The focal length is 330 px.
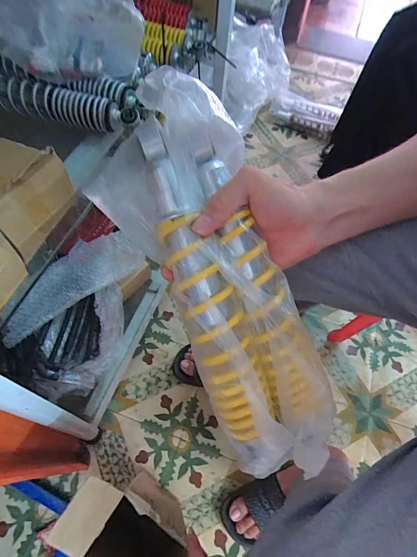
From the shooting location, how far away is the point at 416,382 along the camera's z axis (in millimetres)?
814

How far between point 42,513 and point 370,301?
2.299 feet

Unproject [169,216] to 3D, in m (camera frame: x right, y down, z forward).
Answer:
(-0.032, -0.050, 0.270)

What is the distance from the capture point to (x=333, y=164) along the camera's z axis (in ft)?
2.958

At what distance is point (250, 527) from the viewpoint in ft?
2.054

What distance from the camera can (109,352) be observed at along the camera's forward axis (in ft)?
2.233

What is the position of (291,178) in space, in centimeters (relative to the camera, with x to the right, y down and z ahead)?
(27.9, -33.6, 112.4)

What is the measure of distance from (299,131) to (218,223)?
1.100m

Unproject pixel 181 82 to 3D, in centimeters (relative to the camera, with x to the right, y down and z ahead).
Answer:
(-2.1, -15.1, 25.8)

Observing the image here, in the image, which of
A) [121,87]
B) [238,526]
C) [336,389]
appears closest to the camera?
[121,87]

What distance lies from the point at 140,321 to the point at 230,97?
0.742m

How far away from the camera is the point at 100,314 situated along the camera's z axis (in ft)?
2.178

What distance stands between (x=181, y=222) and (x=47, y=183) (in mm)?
172

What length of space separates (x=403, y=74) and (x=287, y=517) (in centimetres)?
87.5

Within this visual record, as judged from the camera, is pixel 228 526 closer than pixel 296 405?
No

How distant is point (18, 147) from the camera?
0.350 metres

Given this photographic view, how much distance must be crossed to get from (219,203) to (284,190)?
0.203 ft

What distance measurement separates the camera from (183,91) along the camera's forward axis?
10.17 inches

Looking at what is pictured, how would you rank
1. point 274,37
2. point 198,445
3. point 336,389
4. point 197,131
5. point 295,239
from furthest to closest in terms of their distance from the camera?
point 274,37, point 336,389, point 198,445, point 295,239, point 197,131

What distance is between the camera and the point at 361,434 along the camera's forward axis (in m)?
0.746

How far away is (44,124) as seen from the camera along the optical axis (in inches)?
19.16

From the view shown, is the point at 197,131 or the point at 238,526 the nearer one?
the point at 197,131

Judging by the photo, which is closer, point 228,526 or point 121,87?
point 121,87
